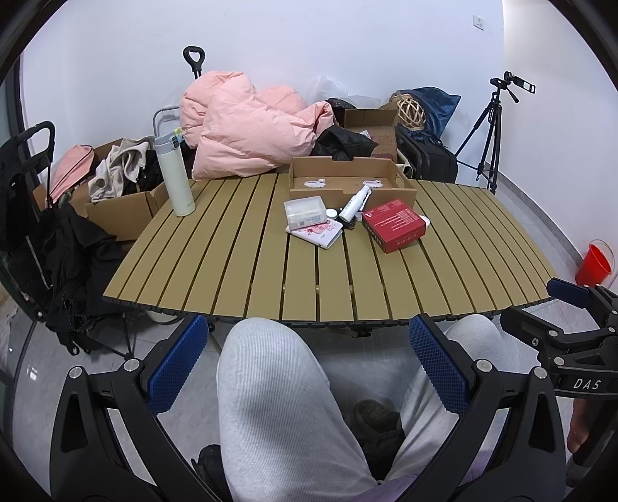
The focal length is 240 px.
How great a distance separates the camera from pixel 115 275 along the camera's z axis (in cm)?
41.2

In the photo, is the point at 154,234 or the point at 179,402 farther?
the point at 179,402

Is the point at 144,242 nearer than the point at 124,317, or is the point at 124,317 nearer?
the point at 144,242

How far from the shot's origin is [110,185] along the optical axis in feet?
2.250

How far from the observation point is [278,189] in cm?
65.9

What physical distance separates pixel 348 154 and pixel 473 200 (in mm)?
448

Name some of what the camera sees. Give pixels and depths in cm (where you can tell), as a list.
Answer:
- red box (396,224): 45.6 cm
- white spray bottle (355,203): 50.5 cm
- clear plastic box (305,211)
- red bucket (595,263)
- pink duvet (247,124): 62.2 cm
- open cardboard tray (348,174): 70.2 cm

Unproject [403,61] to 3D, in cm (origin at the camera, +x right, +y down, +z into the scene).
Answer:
(48.4, -92.8, 85.2)

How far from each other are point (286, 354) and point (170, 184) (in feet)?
1.613

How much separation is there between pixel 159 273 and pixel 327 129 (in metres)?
0.650

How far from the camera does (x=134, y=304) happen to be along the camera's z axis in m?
0.363

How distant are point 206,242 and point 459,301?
52.7cm

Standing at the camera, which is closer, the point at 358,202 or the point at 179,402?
the point at 358,202

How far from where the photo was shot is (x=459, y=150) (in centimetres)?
101.6

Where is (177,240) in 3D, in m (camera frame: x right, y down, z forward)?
(-0.301, -0.013, 0.499)

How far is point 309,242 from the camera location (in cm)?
48.5

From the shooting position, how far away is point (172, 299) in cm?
37.6

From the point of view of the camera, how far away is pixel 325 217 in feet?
1.607
